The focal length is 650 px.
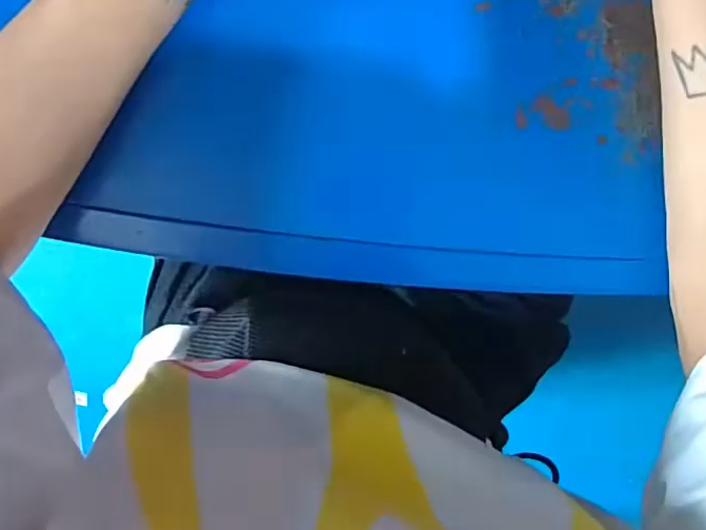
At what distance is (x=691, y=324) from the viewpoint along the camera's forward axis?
12.26 inches

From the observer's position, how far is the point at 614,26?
309mm

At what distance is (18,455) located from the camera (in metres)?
0.23

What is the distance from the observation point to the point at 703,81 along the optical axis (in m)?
0.26

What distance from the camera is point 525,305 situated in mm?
564
